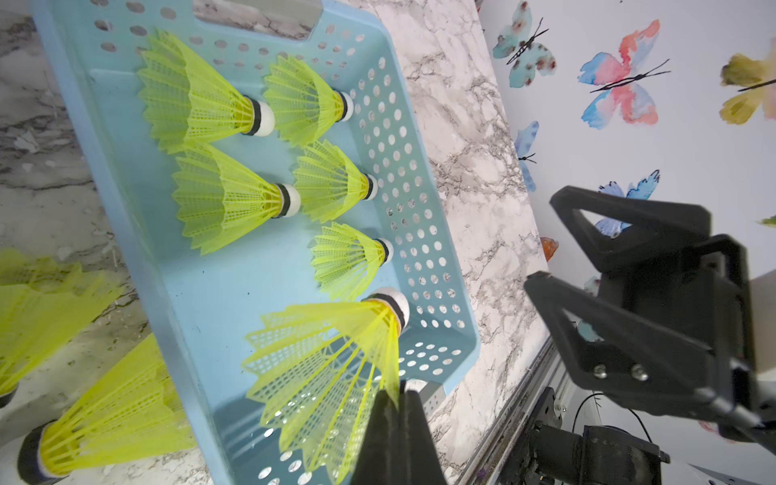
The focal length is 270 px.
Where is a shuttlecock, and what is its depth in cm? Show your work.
Position in the image: (197, 108)
Edge pixels: (162, 149), (219, 73)
Span in the image = √((219 − 162)² + (149 − 73)²) = 95 px
Actual span ≈ 6.3 cm
Depth = focal length × actual span / span in the image = 270 × 6.3 / 95 = 17.9 cm
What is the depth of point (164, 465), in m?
0.170
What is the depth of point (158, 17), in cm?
15.5
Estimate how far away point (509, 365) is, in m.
0.440
